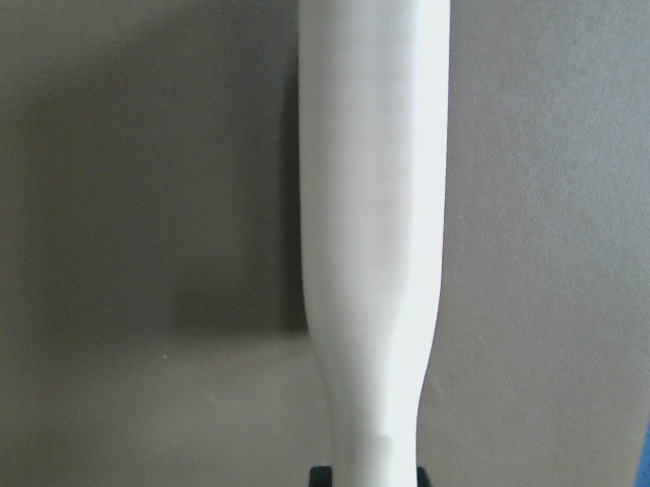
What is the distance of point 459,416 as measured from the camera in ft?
0.63

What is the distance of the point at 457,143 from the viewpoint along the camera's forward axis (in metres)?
0.18

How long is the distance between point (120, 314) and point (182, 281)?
0.03m

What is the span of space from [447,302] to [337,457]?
0.285ft

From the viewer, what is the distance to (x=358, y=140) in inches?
4.62

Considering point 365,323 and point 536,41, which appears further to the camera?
point 536,41

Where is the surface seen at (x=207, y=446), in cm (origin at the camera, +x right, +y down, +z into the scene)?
(-4.9, 8.4, 19.3)

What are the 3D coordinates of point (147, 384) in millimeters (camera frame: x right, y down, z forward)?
(-72, 58, 191)

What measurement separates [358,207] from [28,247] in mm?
144

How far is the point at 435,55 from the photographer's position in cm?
12.3

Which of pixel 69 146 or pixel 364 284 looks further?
pixel 69 146

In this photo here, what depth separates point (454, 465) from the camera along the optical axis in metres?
0.19

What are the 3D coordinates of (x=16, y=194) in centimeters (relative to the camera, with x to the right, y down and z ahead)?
(-12.2, -1.9, 18.5)

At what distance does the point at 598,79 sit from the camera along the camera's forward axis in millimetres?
180

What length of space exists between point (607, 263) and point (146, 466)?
204mm

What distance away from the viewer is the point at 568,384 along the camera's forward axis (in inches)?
7.48

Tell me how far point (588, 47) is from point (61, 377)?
0.25m

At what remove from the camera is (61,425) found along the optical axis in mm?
192

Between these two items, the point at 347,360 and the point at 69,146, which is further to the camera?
the point at 69,146

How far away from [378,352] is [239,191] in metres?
0.10

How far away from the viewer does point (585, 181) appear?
0.602 feet
